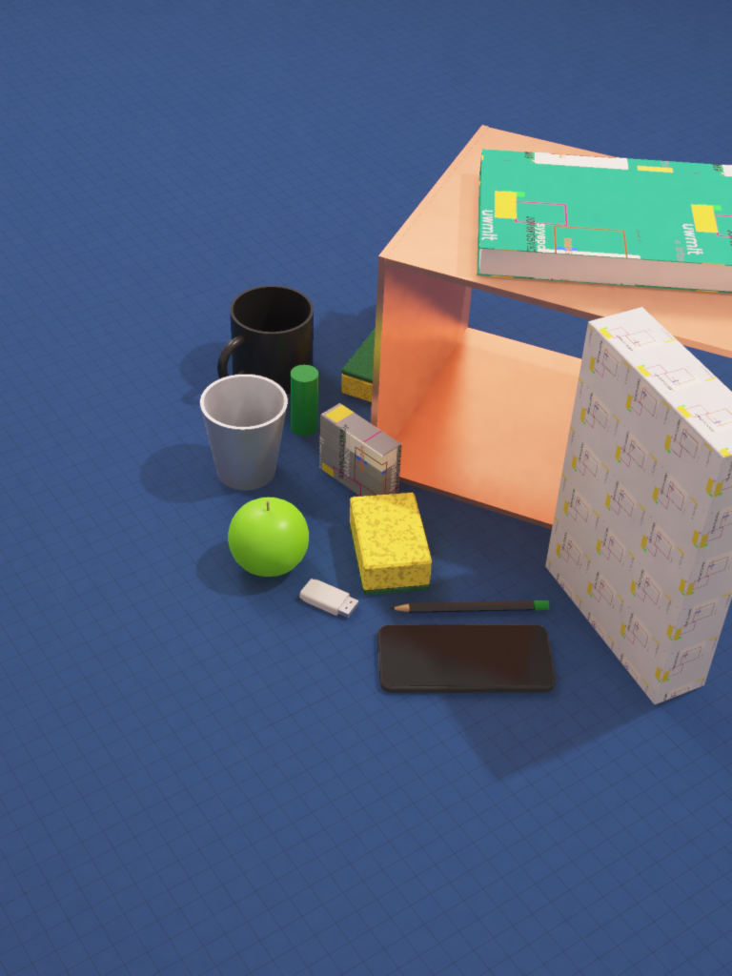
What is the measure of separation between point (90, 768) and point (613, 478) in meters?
0.481

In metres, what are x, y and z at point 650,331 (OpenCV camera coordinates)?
(0.224, -0.123, 1.089)

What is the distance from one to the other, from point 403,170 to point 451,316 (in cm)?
42.0

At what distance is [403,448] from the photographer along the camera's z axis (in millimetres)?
1392

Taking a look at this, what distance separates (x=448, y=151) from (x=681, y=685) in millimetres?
937

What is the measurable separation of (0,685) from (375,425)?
0.424 metres

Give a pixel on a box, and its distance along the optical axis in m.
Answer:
[647, 503], 1.090 m

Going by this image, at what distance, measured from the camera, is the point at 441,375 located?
1483mm

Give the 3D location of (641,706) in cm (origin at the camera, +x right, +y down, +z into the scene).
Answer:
(23.3, 18.5, 116.7)

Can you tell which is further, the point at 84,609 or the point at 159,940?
the point at 84,609

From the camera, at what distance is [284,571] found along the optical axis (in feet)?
4.071

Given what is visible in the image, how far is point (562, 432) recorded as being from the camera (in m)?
1.420

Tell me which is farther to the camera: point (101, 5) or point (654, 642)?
point (101, 5)

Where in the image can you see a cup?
[244, 446]

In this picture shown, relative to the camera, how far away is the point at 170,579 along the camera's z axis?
49.50 inches

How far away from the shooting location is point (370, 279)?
1.623 m

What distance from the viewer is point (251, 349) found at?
142.1cm

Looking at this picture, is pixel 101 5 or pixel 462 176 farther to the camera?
pixel 101 5

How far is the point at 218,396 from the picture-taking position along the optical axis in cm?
133.7
